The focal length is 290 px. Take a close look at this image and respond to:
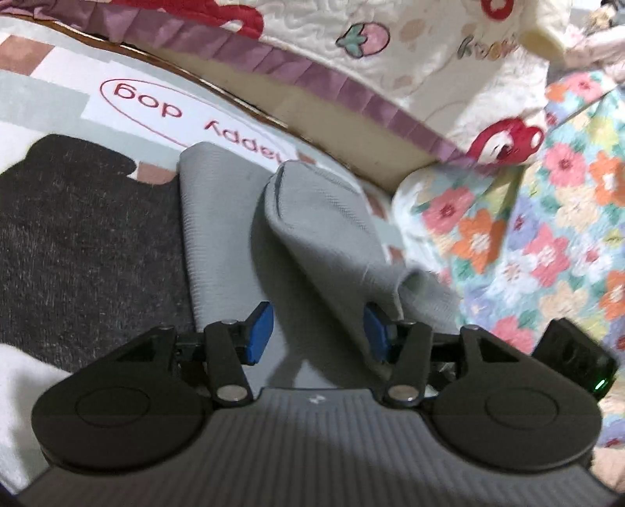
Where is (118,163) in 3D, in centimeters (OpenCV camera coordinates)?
(-14.9, -5.9, 17.9)

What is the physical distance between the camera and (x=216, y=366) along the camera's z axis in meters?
0.072

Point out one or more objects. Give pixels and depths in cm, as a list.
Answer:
- flat strip (219, 233): 20.4 cm

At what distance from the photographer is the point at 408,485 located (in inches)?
1.35

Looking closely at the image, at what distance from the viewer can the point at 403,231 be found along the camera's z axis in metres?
0.611

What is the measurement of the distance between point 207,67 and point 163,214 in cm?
23.3

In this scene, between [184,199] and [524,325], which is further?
[524,325]

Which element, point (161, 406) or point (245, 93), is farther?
point (245, 93)

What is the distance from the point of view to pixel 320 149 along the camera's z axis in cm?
50.5

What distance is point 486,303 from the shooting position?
0.681 m

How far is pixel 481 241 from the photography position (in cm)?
73.3

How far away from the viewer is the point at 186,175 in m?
0.207

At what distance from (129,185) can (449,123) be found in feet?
1.754

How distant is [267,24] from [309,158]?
0.216 metres

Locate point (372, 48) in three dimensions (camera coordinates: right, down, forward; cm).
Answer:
(8.0, -27.5, 34.4)

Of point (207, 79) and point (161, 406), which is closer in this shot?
point (161, 406)

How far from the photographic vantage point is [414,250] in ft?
2.029

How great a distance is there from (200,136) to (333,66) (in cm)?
21.6
